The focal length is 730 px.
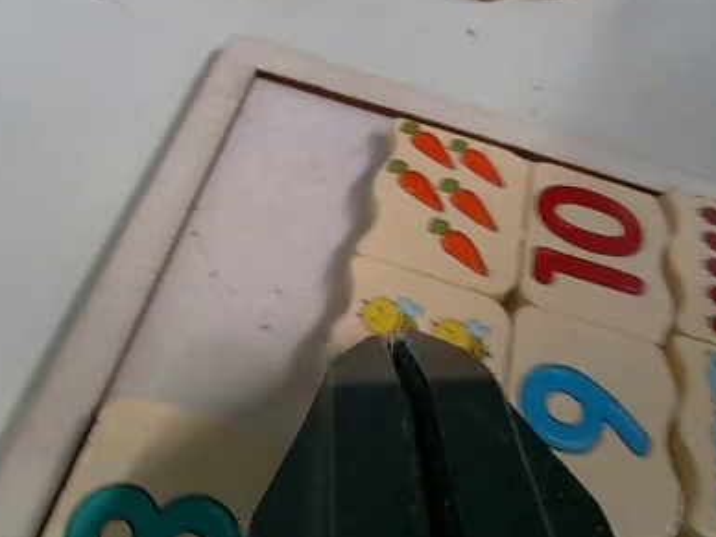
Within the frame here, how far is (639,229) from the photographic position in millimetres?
138

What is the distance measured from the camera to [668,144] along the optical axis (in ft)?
0.529

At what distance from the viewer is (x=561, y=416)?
4.37 inches

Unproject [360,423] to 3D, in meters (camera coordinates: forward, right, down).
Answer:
(0.074, 0.000, 0.016)

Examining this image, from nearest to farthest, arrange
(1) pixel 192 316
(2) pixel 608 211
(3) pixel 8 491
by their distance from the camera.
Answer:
1. (3) pixel 8 491
2. (1) pixel 192 316
3. (2) pixel 608 211

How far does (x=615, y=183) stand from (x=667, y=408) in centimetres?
5.2

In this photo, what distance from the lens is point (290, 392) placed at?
106mm

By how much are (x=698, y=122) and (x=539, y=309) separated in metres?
0.077

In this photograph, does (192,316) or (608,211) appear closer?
(192,316)

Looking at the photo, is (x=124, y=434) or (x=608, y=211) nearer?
(x=124, y=434)

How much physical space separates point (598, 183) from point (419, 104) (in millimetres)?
39

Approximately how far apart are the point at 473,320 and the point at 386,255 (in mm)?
18

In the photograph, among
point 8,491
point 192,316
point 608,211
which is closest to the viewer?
point 8,491

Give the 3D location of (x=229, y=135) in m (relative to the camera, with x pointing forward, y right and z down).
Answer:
(0.134, -0.024, -0.025)

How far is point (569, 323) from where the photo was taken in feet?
0.401

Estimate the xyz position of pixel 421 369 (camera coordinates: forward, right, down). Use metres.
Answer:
(0.086, 0.007, 0.012)

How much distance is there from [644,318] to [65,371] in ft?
0.311

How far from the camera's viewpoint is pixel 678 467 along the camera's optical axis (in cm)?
11.0

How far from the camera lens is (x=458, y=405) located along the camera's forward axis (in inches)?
3.02

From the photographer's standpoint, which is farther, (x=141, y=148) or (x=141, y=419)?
(x=141, y=148)

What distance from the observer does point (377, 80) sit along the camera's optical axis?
0.151 meters

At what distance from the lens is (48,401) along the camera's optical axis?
98 mm

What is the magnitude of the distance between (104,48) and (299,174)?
4.8 cm
